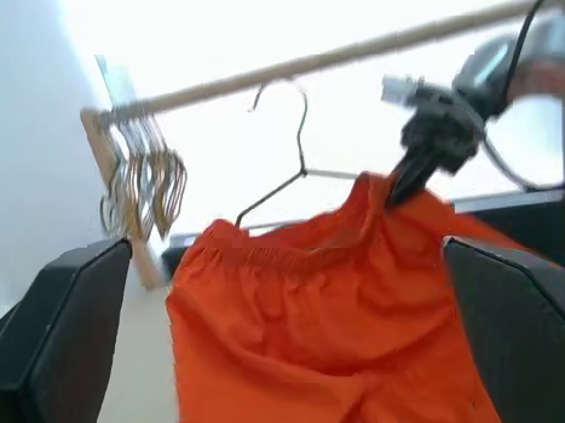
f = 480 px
1. depth from camera for the point at <24, 117>
around 0.81m
2. depth from camera for the point at <474, 63>
around 0.46m
3. depth from camera for the point at <47, 381>
around 0.06m
4. depth from camera for the point at <455, 96>
around 0.42m
5. depth from camera for the point at <445, 148>
around 0.42m
6. depth from camera for the point at <516, 320>
around 0.08m
